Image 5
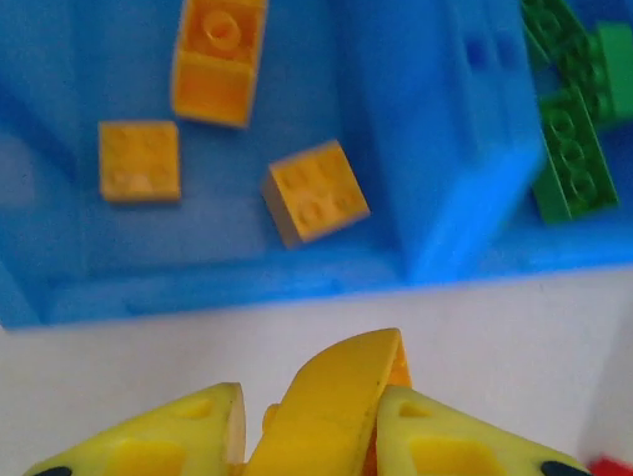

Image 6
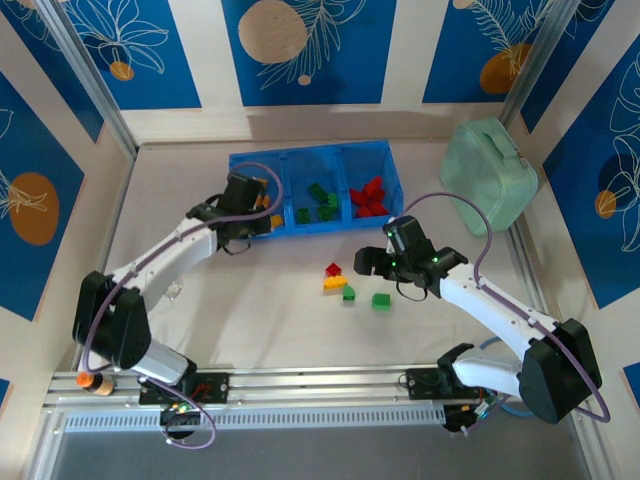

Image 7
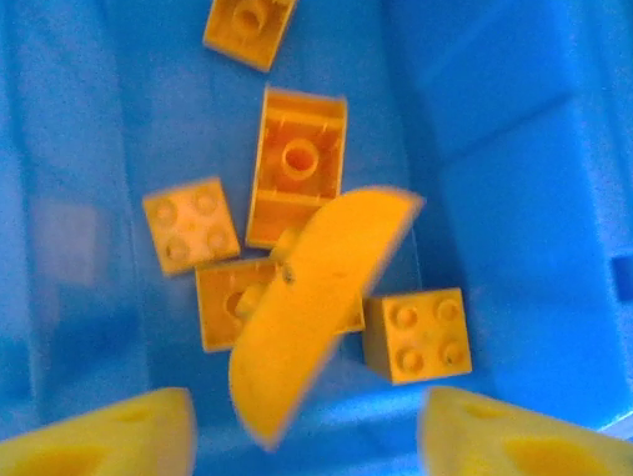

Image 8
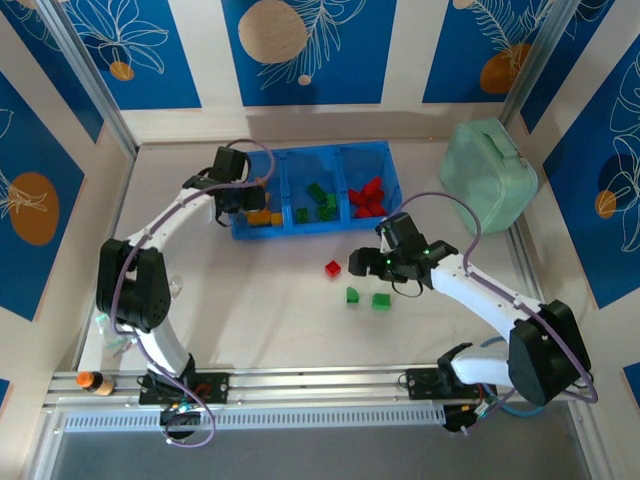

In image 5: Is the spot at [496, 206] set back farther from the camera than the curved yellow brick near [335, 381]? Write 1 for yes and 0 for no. 1
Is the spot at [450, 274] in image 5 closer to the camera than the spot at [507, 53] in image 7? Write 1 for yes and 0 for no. 0
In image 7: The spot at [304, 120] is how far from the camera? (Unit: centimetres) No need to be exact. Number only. 18
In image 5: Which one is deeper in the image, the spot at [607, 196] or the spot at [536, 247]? spot at [607, 196]
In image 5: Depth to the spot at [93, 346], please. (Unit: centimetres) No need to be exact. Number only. 21
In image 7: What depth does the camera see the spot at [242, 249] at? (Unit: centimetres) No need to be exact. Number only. 20
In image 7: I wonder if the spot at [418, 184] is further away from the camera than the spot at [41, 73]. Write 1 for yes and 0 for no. 1
